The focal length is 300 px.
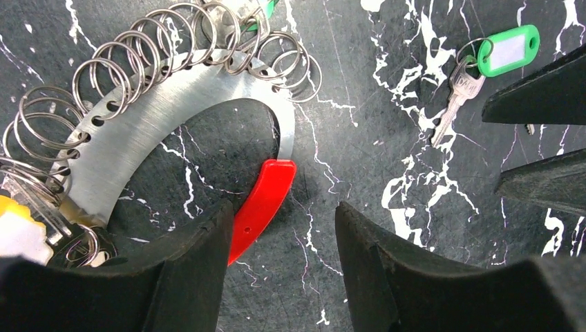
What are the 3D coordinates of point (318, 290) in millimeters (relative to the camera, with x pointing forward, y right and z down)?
(192, 20, 78)

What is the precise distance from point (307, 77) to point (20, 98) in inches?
4.47

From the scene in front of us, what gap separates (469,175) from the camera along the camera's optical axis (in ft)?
0.654

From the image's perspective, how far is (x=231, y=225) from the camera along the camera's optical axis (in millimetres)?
139

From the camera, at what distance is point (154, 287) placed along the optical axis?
0.061 meters

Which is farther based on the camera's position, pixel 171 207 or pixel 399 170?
pixel 399 170

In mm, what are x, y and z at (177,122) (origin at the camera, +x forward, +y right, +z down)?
(129, -48, -20)

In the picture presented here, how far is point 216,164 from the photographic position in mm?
141

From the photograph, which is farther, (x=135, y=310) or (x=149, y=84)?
(x=149, y=84)

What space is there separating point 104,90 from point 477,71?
0.623ft

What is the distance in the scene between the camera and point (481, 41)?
0.538 feet

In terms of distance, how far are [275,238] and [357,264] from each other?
7.5cm

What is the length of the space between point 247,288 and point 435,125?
0.476 ft

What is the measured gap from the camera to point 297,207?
164 mm

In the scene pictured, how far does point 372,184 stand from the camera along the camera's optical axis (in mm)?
175

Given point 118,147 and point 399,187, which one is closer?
point 118,147

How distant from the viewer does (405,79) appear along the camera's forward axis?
157 millimetres

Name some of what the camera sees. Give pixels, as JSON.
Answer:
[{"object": "keyring", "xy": [159, 117]}]
